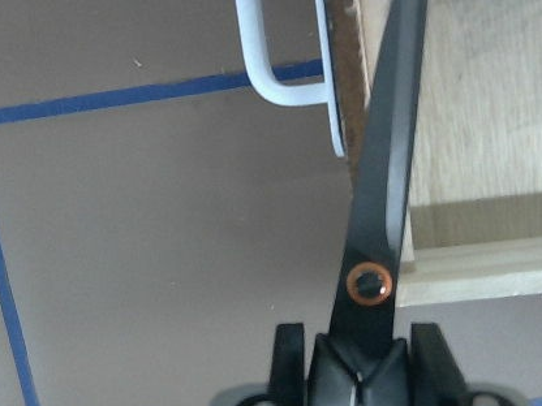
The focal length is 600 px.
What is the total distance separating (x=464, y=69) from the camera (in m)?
0.26

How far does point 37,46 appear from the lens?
0.39 m

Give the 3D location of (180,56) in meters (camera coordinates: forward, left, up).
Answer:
(0.381, 0.056, 0.091)

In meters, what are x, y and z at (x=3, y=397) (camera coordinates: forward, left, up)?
(0.403, 0.173, -0.127)

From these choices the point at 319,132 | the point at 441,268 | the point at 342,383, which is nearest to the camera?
the point at 342,383

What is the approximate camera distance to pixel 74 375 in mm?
400

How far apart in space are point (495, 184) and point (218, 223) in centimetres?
18.3

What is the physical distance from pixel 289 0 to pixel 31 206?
0.683ft

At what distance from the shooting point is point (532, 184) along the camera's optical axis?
0.859 feet

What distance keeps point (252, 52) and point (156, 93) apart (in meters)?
0.15

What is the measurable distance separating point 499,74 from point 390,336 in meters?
0.17

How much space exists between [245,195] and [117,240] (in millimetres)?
86

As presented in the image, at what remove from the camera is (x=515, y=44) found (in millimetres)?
257

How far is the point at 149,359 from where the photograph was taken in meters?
0.40

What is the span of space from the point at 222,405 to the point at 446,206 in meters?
0.18

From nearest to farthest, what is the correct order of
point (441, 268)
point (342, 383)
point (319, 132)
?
1. point (342, 383)
2. point (441, 268)
3. point (319, 132)

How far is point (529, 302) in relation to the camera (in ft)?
1.23

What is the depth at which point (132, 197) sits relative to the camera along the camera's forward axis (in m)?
0.39

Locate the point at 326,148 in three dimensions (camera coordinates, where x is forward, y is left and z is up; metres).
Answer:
(0.379, -0.035, 0.034)

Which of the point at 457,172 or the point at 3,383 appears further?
the point at 3,383

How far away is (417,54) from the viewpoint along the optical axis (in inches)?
5.03

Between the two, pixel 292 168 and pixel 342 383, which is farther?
pixel 292 168

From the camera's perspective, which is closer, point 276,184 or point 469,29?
point 469,29
